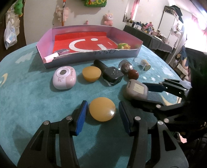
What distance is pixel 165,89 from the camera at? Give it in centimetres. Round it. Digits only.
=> 13
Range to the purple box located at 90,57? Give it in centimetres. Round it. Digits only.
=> 19
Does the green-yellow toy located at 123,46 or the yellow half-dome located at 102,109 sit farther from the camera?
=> green-yellow toy
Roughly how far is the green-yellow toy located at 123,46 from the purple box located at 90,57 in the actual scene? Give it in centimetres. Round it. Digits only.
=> 14
